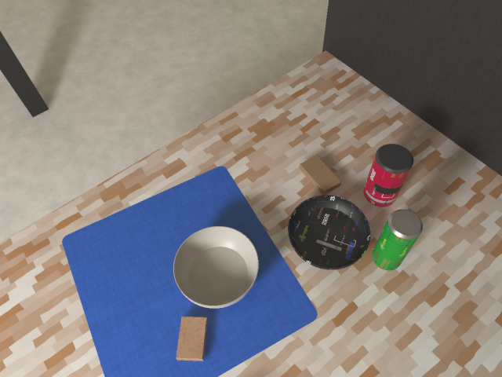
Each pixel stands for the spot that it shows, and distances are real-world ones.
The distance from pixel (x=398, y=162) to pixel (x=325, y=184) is 6.2 in.
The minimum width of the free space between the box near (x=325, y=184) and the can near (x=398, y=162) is 1.8 in.
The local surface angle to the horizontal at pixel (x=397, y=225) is 1°.
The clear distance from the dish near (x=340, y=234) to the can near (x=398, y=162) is 1.6 in.
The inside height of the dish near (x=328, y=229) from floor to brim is 1.0 in.
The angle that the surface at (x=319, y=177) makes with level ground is 1°.
